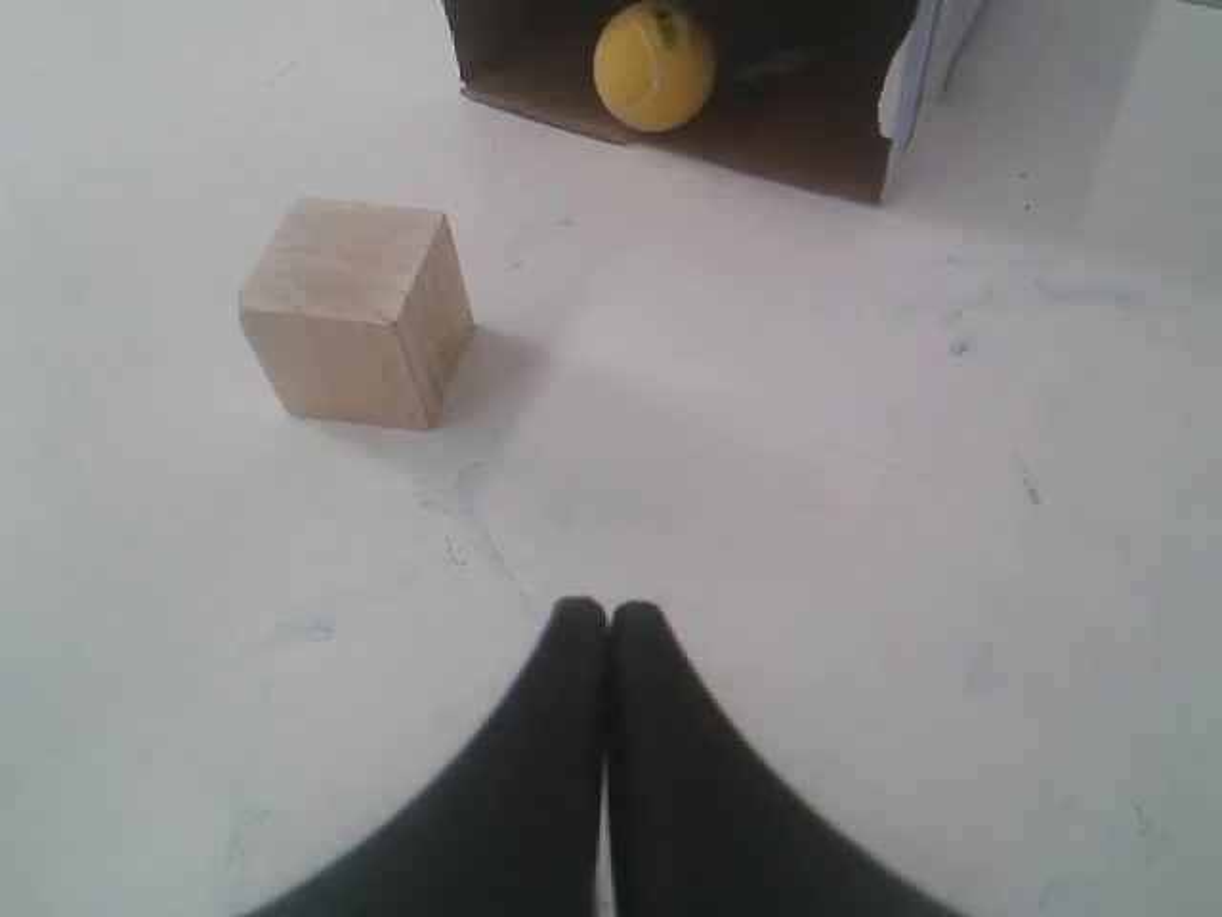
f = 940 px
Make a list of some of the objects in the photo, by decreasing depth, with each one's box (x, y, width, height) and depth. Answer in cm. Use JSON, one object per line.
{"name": "open cardboard box", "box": [445, 0, 538, 203], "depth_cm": 50.1}
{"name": "yellow ball", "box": [594, 0, 122, 132], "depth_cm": 45.4}
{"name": "wooden block", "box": [239, 201, 235, 229], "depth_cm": 32.9}

